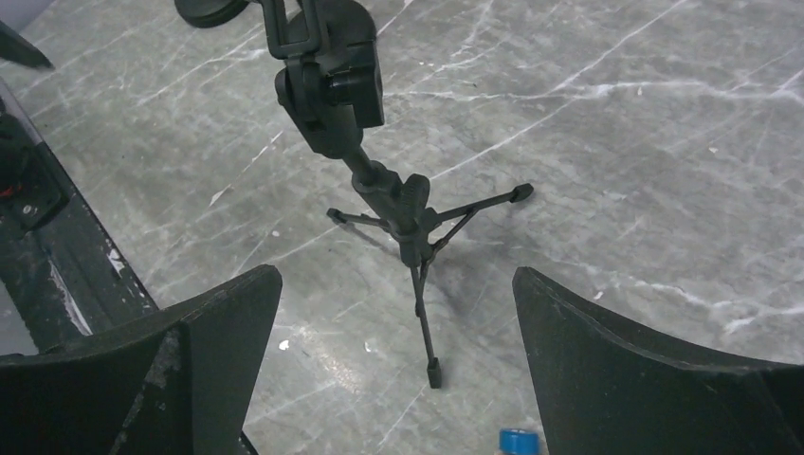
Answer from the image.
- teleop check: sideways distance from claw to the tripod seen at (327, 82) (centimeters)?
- My estimate is 2.2 centimeters left.
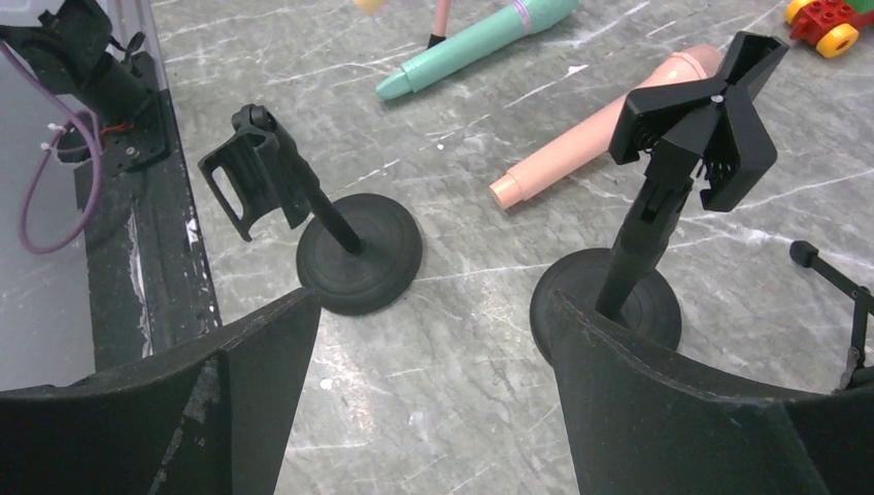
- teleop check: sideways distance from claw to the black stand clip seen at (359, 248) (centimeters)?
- My estimate is 7.0 centimeters left.
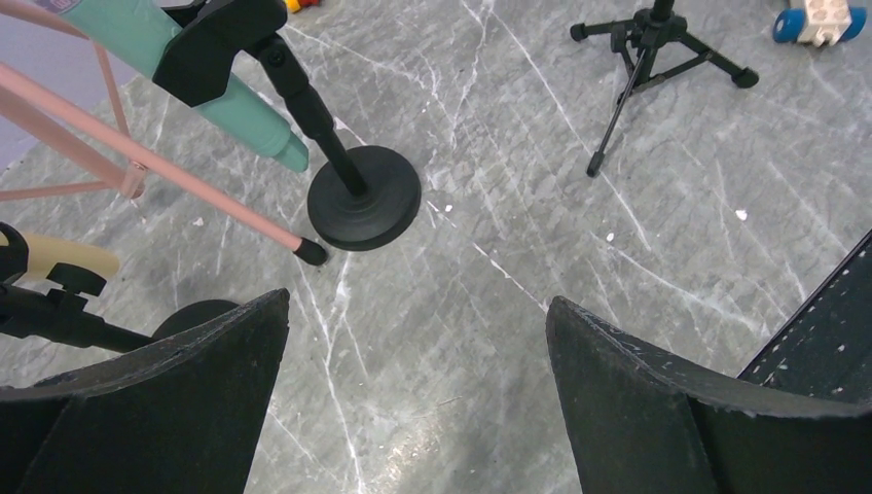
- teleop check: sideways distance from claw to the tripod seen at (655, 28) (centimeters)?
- My estimate is 17.7 centimeters right.
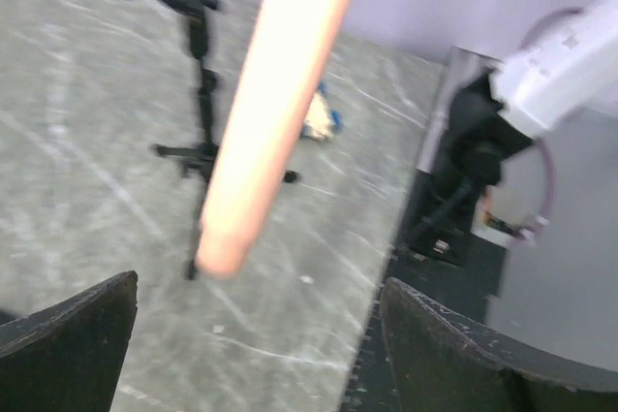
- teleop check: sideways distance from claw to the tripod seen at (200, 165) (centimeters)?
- My estimate is 7.1 centimeters left.
